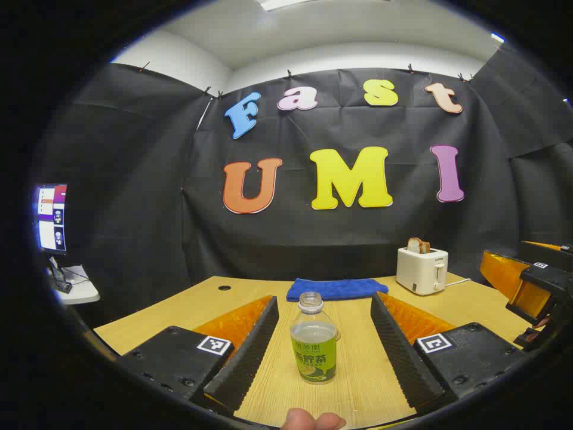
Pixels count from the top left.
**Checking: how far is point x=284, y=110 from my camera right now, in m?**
Approximately 0.86 m.

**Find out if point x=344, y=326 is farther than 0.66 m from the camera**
No.

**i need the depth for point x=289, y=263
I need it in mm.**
It's 775 mm away.

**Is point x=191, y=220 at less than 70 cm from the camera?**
No.

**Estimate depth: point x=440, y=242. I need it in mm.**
Somewhere near 604 mm.

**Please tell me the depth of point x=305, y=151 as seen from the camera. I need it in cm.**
That's 79 cm.

